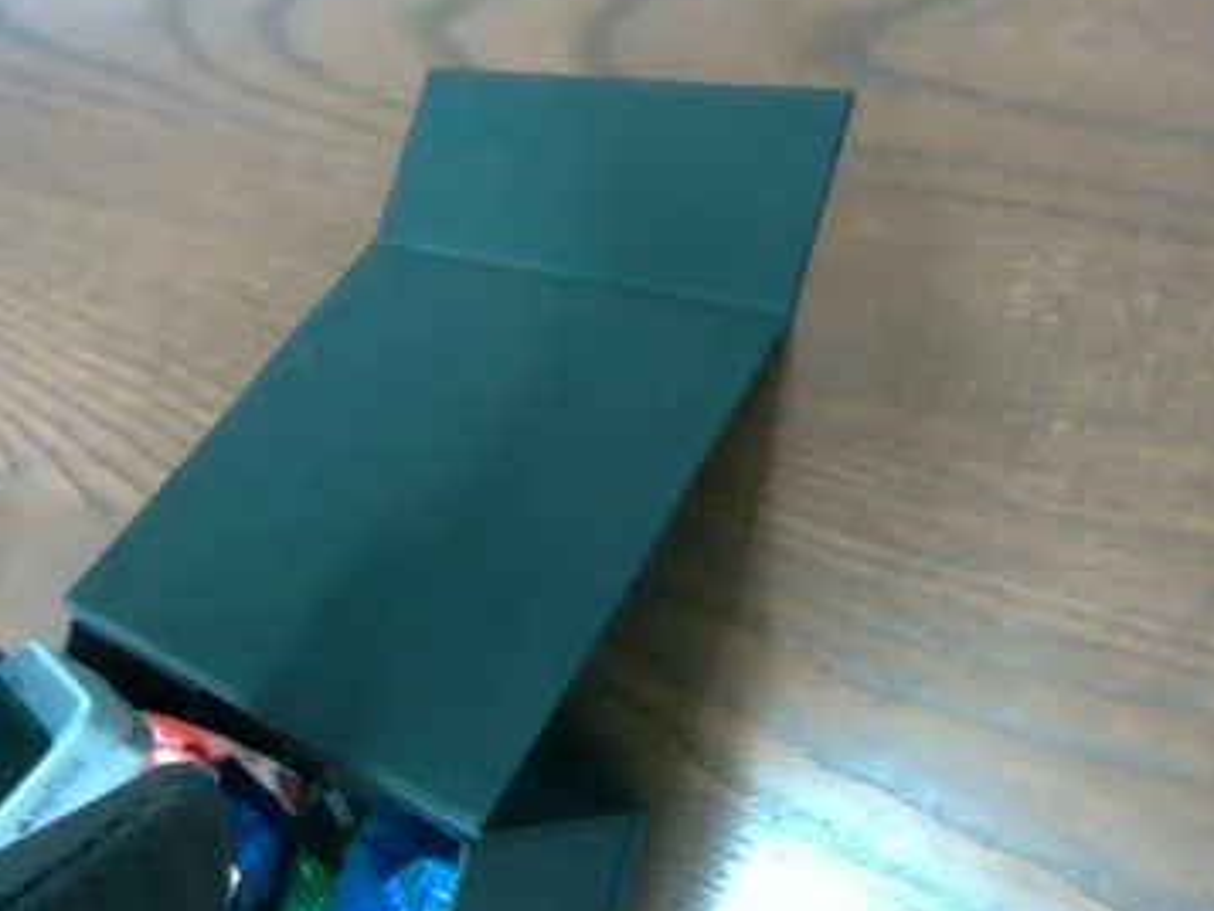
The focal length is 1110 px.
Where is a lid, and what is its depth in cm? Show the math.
Location: (368, 569)
Opposite edges: (269, 721), (661, 85)
Apparent size = sqrt((661 - 269)**2 + (721 - 85)**2) = 747 px
Real size ~ 25.4 cm
Distance from the camera = focal length * real size / apparent size = 1110 * 25.4 / 747 = 37.7 cm
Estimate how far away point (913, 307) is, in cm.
34.2
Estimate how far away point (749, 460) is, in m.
0.358
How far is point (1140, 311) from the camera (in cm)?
30.9
